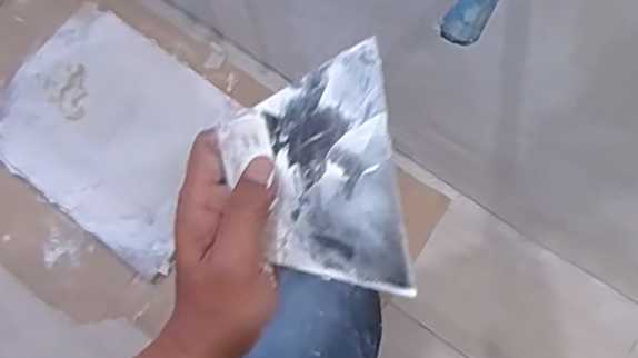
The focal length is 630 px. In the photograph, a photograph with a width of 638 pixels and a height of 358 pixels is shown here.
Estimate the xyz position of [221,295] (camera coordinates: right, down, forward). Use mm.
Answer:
(-51, 61, 331)

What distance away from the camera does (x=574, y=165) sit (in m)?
0.666

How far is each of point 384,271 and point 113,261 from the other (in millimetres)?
671

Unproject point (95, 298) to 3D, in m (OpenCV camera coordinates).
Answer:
(-0.330, 0.176, 0.923)

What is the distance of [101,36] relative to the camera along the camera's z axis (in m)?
1.018

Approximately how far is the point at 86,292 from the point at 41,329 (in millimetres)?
84

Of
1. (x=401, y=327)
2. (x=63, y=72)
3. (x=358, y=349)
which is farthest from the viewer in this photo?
(x=63, y=72)

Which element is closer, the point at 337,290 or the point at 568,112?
the point at 568,112

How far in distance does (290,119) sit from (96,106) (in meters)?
0.728

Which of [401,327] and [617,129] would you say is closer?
[617,129]

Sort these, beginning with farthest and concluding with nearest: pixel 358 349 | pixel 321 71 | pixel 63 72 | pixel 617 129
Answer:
pixel 63 72, pixel 358 349, pixel 617 129, pixel 321 71

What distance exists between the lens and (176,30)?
105.2 centimetres

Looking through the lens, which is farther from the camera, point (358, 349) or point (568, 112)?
point (358, 349)

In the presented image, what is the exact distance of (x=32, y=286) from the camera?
0.943m

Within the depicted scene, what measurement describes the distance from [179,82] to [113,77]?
4.40 inches

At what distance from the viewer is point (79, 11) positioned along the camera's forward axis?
1042 mm

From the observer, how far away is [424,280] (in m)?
0.900

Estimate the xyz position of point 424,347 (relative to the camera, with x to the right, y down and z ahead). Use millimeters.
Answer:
(148, 237, 881)

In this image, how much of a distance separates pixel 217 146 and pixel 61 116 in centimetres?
71.2

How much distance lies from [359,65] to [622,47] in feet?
0.910

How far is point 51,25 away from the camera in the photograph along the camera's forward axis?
1.091 m

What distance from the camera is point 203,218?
348mm

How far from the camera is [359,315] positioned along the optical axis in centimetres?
75.4
